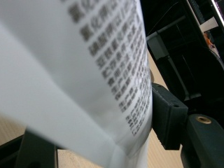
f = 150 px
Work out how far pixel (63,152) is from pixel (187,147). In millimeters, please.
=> 143 millimetres
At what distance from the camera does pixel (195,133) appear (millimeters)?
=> 63 millimetres
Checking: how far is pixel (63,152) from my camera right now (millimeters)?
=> 171 millimetres
